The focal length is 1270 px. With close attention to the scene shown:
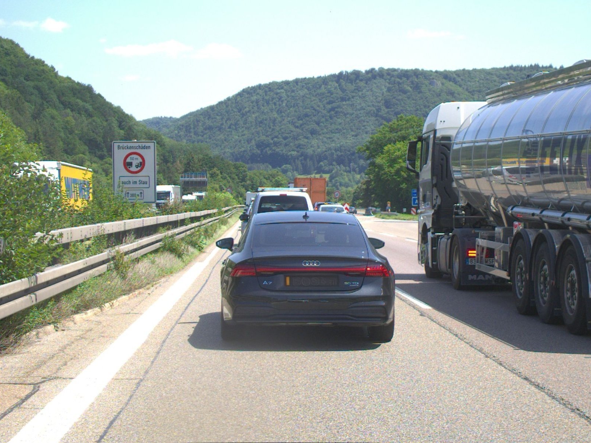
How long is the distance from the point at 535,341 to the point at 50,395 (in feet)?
20.4

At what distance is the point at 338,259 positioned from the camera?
1244cm

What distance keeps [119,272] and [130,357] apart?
7067 millimetres

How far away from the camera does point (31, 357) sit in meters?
12.4

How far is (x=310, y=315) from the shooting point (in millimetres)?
12479

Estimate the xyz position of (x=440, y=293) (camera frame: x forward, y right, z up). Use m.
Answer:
(21.75, 2.49, -1.22)

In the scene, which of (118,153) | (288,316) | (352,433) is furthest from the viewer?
(118,153)

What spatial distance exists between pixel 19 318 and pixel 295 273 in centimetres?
270

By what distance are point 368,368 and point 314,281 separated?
1185 millimetres

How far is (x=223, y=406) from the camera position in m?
9.52

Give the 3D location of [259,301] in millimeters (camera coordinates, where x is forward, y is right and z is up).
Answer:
(12523, -360, -790)

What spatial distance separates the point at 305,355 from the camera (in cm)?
1276

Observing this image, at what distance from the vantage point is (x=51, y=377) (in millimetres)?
11069

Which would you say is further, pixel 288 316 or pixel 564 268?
pixel 564 268

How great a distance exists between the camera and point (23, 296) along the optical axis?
12.1 m

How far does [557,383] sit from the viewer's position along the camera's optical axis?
36.2ft

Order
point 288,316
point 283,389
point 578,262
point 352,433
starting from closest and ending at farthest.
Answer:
point 352,433
point 283,389
point 288,316
point 578,262

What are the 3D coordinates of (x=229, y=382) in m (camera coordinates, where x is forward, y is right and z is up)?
(10.81, -0.56, -1.37)

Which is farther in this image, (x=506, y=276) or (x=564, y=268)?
(x=506, y=276)

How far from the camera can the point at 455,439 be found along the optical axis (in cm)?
827

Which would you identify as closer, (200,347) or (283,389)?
(283,389)

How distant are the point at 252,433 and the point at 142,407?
4.24ft

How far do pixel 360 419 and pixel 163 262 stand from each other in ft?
56.6
